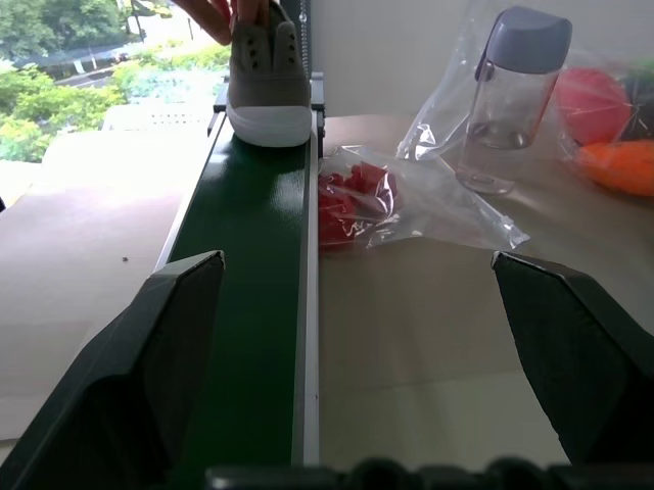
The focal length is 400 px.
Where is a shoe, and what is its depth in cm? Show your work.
Pixel: (262, 94)
Edges: (269, 26), (269, 146)
Size in the image = 146 - 26 = 120 px
True size ≈ 8.6 cm
Distance = focal length · true size / size in the image = 400 · 8.6 / 120 = 28.7 cm
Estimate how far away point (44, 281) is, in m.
0.288
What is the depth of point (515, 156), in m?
0.359
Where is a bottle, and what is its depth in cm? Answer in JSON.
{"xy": [527, 46], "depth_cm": 28.8}
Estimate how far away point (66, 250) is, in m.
0.312
